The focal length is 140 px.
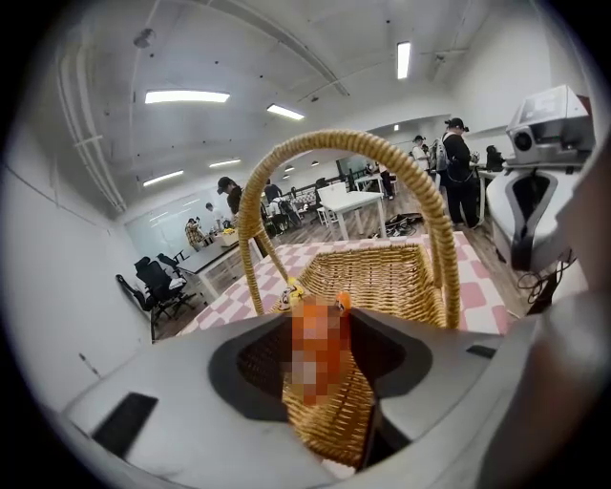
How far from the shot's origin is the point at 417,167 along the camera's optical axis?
0.146ft

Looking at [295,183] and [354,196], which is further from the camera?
[295,183]

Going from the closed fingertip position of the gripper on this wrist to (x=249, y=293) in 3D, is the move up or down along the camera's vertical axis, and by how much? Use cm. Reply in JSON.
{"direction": "down", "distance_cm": 17.5}

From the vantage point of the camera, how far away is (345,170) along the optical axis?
5.02 m

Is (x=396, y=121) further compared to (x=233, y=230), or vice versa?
(x=396, y=121)

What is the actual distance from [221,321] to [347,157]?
5.80 m

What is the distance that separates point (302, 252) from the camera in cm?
75.8

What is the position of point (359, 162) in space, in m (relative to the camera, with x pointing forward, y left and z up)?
(4.928, -1.617, 2.895)

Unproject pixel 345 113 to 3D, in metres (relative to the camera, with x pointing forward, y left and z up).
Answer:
(3.433, -0.855, 3.783)

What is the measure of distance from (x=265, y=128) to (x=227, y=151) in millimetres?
1605

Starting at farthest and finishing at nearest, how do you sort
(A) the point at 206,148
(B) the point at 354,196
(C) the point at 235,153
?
(C) the point at 235,153, (A) the point at 206,148, (B) the point at 354,196

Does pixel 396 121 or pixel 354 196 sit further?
pixel 396 121

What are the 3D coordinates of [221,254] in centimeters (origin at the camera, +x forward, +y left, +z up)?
(129.4, 96.3, -15.0)

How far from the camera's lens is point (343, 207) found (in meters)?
1.48

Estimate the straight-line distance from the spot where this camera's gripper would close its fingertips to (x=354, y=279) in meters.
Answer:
0.09

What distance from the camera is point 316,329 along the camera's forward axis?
0.08 meters

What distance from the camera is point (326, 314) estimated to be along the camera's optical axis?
93 millimetres

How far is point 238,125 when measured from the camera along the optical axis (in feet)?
10.60

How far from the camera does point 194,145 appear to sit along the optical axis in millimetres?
3116

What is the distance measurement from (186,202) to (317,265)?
543.3 cm

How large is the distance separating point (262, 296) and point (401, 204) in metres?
3.53

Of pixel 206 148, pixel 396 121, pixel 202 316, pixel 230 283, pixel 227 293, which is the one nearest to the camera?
pixel 202 316

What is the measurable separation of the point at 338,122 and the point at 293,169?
87.30 inches

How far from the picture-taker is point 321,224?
351.9 centimetres

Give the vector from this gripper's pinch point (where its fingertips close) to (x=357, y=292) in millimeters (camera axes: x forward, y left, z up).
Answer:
(55, -42, -11)

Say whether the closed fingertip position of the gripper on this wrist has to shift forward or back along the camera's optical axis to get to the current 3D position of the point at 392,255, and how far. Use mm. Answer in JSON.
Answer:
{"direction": "forward", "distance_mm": 58}

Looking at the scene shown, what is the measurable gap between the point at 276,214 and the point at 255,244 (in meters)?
2.26
